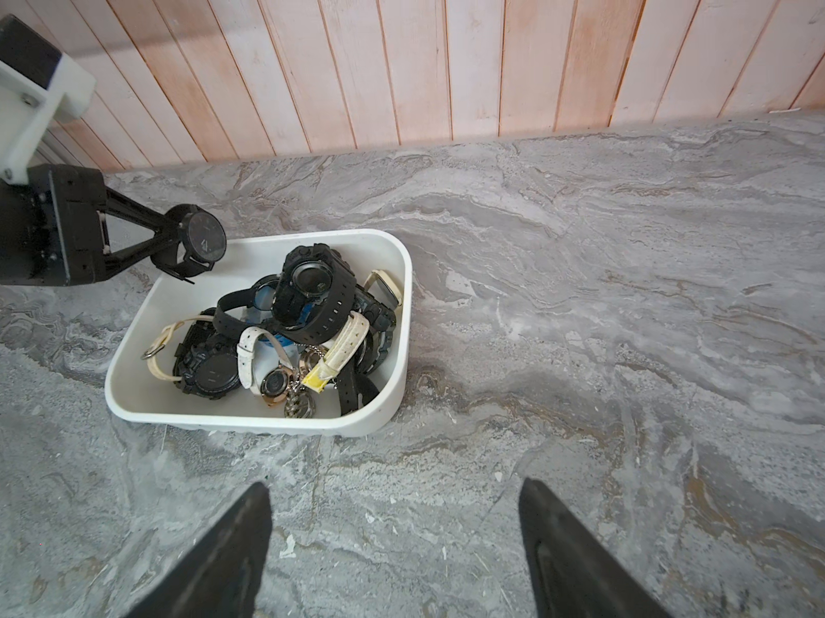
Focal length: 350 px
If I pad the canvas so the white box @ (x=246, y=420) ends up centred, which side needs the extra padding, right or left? Left.
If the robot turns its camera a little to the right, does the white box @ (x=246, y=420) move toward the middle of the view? No.
